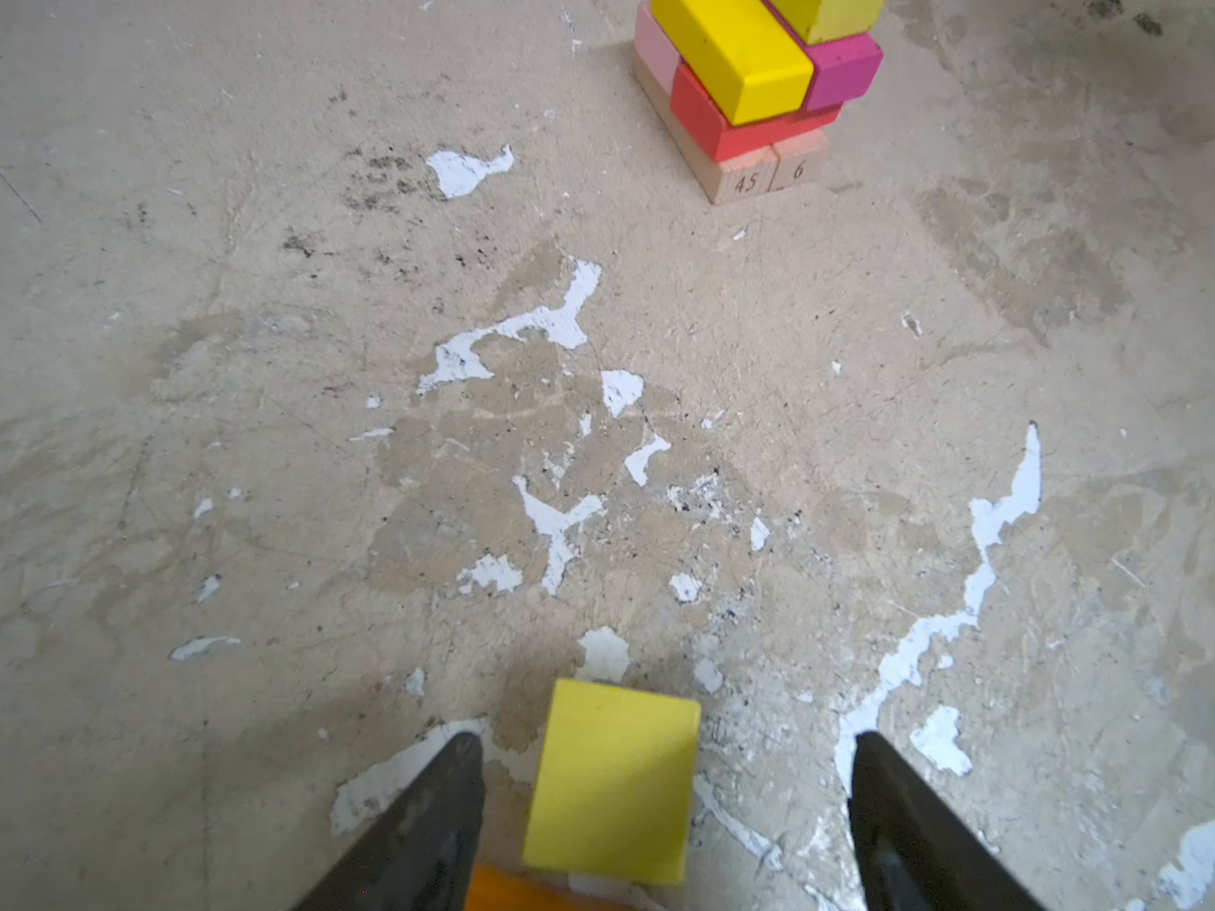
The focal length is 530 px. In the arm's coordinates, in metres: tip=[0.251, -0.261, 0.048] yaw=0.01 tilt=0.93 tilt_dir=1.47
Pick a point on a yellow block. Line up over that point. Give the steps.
Yellow block: pixel (612, 783)
Spot straight below the gripper: (657, 768)
Gap right in the picture ≈ -0.008 m
Gap up in the picture ≈ -0.002 m
Picture right, in the arm's axes = (cos(yaw), sin(yaw)) = (cos(0.01), sin(0.01)) = (1.000, 0.010)
Picture up, in the arm's axes = (-sin(yaw), cos(yaw)) = (-0.010, 1.000)
Move = gap right × picture right + gap up × picture up = -0.008 × (1.000, 0.010) + (-0.002) × (-0.010, 1.000) = (-0.008, -0.002) m
Goal = tip + move = (0.251, -0.261) + (-0.008, -0.002) = (0.243, -0.263) m
Distance to move = √((-0.008)² + (-0.002)²) = 0.008 m
Already lined up (within 0.02 m)? 0.008 < 0.02, so yes
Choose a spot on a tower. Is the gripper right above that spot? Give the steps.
Tower: pixel (750, 82)
Spot straight below the gripper: (657, 768)
Gap right in the picture ≈ 0.027 m
Gap up in the picture ≈ 0.176 m
Picture right, in the arm's axes = (cos(yaw), sin(yaw)) = (cos(0.01), sin(0.01)) = (1.000, 0.010)
Picture up, in the arm's axes = (-sin(yaw), cos(yaw)) = (-0.010, 1.000)
Move = gap right × picture right + gap up × picture up = 0.027 × (1.000, 0.010) + 0.176 × (-0.010, 1.000) = (0.025, 0.176) m
Goal = tip + move = (0.251, -0.261) + (0.025, 0.176) = (0.276, -0.085) m
Distance to move = √(0.025² + 0.176²) = 0.178 m
Lined up (within 0.02 m)? 0.178 ≥ 0.02, so no
